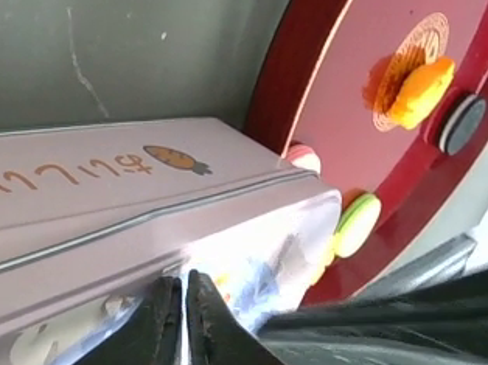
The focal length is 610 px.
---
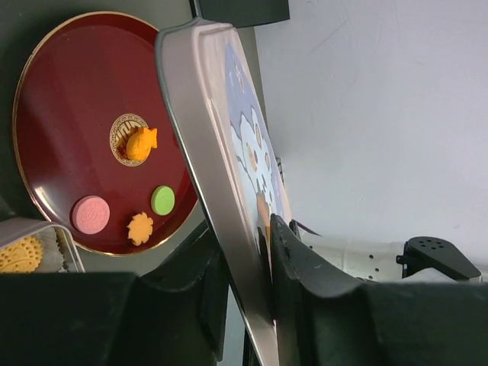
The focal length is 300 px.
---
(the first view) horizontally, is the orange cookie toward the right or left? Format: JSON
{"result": "right"}
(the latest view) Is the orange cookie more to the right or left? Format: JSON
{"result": "left"}
